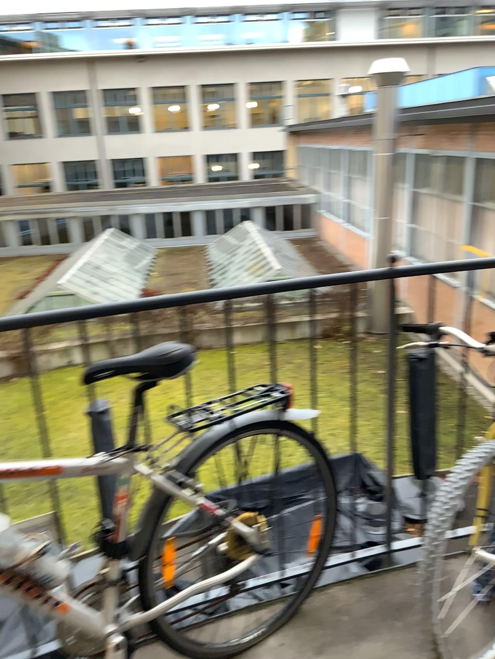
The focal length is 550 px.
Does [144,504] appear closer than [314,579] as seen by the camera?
Yes

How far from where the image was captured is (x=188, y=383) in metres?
1.47

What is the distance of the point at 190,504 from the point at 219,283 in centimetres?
60

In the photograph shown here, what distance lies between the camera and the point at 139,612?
4.40 feet

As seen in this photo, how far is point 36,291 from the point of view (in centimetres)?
140

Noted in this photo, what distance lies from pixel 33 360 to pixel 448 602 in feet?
4.37

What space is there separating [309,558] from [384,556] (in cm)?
26

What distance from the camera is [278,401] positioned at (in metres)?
1.55

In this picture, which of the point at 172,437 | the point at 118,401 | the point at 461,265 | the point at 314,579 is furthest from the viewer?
the point at 314,579

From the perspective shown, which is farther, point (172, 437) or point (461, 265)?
point (461, 265)

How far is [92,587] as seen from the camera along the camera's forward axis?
4.44ft

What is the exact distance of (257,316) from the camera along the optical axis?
1538 millimetres

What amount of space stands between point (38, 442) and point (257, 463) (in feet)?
2.17

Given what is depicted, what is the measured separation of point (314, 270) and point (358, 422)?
1.61 ft

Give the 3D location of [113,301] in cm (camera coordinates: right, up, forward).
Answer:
(-33, 5, 137)

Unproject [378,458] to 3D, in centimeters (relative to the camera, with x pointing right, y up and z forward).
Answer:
(43, -44, 177)

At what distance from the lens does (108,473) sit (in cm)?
129

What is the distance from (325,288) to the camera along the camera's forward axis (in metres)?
1.57

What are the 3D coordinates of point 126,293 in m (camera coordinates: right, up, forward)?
(-0.31, 0.07, 1.40)

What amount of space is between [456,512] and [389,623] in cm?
47

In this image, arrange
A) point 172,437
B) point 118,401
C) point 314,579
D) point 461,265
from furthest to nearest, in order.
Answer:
point 314,579 > point 461,265 > point 172,437 > point 118,401

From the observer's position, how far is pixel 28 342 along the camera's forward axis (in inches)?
51.9

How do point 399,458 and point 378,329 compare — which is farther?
point 399,458
